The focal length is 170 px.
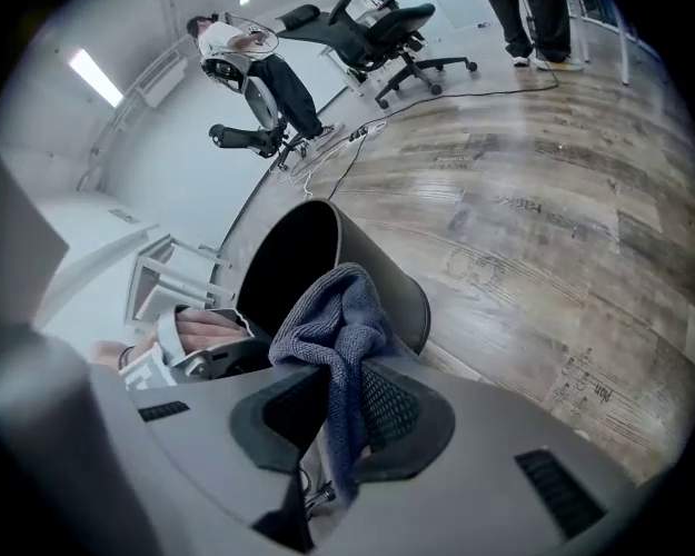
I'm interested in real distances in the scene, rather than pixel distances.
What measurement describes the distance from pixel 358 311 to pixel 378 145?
0.852 m

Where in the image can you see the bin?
(406, 295)

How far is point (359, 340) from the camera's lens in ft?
0.328

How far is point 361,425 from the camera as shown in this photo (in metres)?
0.091

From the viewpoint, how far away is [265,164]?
9.063 feet

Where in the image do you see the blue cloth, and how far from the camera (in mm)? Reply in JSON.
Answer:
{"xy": [343, 315], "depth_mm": 107}

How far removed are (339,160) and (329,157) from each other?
209 millimetres

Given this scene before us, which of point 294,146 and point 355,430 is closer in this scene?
point 355,430

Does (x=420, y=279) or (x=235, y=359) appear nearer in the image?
(x=235, y=359)

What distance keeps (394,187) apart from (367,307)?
500 mm

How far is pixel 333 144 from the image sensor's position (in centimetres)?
109.2

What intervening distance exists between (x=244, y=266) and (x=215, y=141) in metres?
1.594

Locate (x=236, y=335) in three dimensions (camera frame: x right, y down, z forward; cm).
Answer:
(-11.6, 6.1, 15.4)

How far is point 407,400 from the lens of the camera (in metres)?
0.060

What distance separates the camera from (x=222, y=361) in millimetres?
133

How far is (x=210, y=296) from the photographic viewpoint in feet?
5.768

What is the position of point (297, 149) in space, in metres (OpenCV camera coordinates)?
(-0.675, -1.737, 1.893)

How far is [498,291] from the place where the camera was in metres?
0.228

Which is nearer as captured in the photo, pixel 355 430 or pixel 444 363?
pixel 355 430
